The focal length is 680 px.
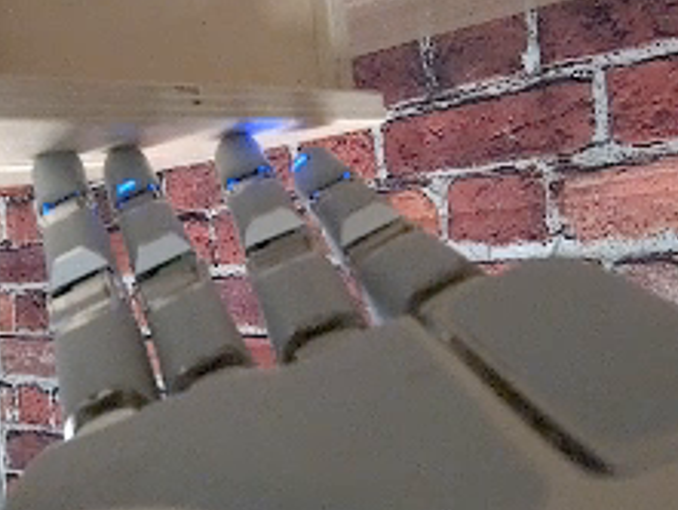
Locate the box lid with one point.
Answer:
[78,127]

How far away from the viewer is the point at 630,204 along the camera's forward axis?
606mm

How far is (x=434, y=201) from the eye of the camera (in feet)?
2.26

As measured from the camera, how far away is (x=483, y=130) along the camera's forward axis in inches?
25.84

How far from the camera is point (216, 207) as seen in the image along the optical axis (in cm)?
82.7

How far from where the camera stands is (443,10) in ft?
1.88

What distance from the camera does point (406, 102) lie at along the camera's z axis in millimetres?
687

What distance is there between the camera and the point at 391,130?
0.70 metres
